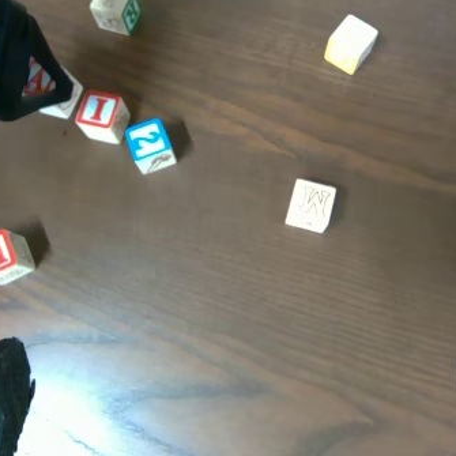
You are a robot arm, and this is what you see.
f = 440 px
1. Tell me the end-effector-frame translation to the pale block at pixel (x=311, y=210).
right: 5.2 cm, then down: 6.4 cm, then forward: 22.3 cm
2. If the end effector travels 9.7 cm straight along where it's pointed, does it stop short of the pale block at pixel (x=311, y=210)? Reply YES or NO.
YES
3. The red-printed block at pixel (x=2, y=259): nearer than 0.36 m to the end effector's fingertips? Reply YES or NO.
YES
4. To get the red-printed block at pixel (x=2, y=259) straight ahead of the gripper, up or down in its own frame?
down
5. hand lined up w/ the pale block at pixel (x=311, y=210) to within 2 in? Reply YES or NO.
NO
